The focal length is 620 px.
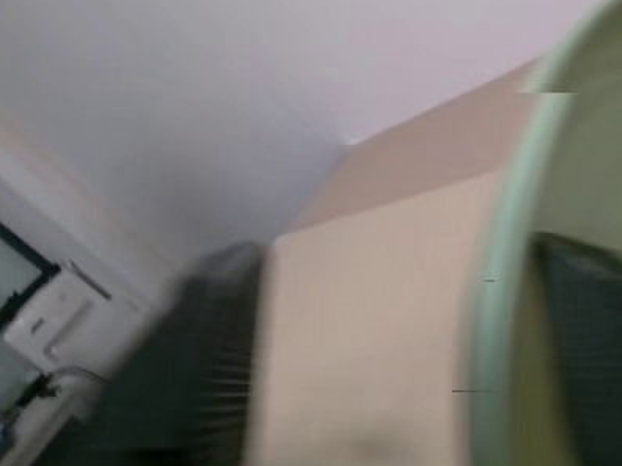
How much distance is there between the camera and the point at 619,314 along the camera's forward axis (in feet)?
0.247

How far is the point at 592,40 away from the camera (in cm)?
10.7

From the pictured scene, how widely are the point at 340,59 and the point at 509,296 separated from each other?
2.604 ft

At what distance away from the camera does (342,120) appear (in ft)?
3.049

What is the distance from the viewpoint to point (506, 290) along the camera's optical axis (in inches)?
3.43

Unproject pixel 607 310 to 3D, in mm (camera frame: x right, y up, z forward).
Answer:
(38, -10, 77)

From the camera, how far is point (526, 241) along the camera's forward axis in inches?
3.61

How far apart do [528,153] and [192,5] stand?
89.4 centimetres

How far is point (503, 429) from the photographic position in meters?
0.083

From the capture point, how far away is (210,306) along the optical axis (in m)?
0.079

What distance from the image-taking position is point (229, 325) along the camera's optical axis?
3.03 inches

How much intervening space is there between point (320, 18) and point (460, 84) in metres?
0.202

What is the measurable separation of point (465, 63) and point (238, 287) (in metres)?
0.725

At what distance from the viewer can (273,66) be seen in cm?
91.6

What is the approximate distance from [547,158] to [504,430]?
42 mm

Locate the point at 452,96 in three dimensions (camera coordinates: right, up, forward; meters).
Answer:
(0.184, 0.177, 0.795)

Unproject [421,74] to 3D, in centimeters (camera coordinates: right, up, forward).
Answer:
(14.3, 20.5, 79.3)

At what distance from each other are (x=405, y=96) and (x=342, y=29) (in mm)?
123
